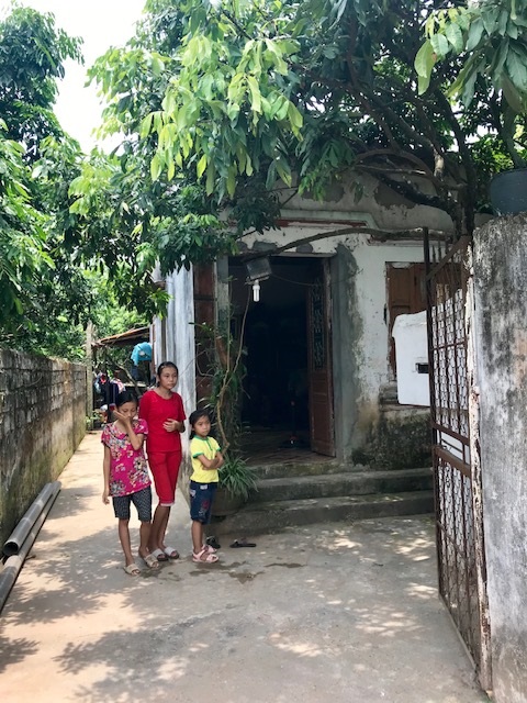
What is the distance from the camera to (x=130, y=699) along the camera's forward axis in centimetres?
277

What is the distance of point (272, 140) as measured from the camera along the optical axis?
3465 millimetres

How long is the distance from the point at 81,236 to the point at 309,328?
3044 mm

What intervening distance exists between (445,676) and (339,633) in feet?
2.25

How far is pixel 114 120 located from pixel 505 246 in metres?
3.15

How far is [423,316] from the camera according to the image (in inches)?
155

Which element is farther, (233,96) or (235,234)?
(235,234)

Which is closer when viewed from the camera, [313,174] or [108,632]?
[108,632]

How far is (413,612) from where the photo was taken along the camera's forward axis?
3658mm

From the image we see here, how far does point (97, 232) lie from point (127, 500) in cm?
251

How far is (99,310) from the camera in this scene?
11.4 metres

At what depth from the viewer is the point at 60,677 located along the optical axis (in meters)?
3.00

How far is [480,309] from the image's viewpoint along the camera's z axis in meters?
2.57

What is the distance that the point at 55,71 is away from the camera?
7387 millimetres

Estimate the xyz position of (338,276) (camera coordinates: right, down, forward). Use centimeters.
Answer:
(87, -87, 668)

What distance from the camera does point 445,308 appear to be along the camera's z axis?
3.21 metres

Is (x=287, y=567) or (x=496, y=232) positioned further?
(x=287, y=567)

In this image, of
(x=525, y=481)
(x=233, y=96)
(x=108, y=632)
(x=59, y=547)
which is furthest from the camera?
(x=59, y=547)

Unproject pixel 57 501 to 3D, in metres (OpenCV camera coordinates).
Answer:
(-2.63, 1.92, 7.37)

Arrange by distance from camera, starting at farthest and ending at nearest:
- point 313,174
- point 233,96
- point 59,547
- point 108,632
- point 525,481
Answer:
1. point 59,547
2. point 313,174
3. point 108,632
4. point 233,96
5. point 525,481

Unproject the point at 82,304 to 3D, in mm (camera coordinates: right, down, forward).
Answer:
(-2568, -663, 8188)

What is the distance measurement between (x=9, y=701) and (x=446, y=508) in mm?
2581

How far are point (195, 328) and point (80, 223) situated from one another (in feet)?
5.02
